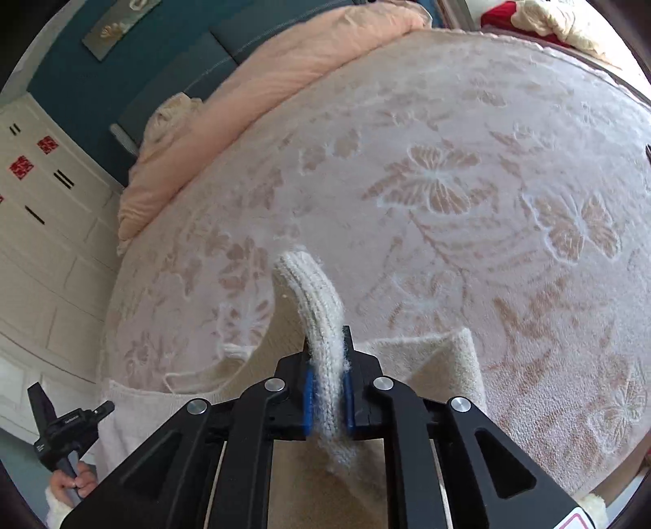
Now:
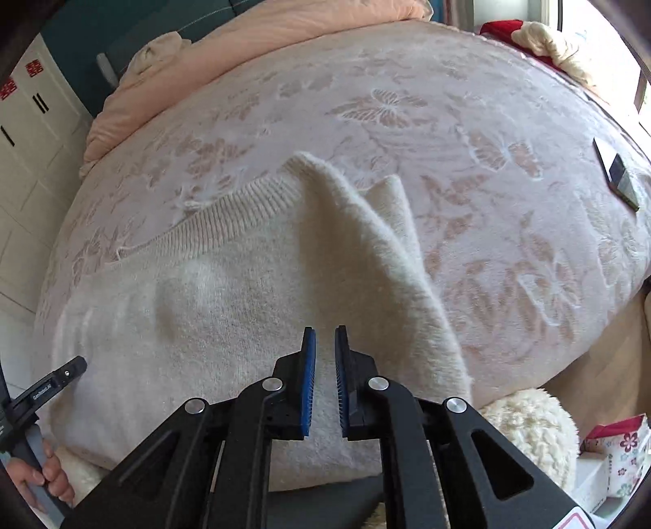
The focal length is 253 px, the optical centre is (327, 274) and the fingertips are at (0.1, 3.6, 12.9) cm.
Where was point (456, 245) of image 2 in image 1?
[530, 399]
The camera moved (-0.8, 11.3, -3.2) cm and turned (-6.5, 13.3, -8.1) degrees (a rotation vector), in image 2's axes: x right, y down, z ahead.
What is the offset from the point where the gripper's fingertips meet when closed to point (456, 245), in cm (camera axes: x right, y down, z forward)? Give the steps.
In image 1: (530, 399)
Lens distortion: too large to triangulate
Depth by eye ≈ 18.5 cm
Right of the camera ≈ 10.4 cm
Down from the camera ≈ -2.4 cm
From the fingertips = (right, down, depth) − fingertips = (10.4, -2.4, 18.5) − (0.1, 3.6, 12.9) = (10.3, -6.0, 5.6) cm
Between the fingers? no
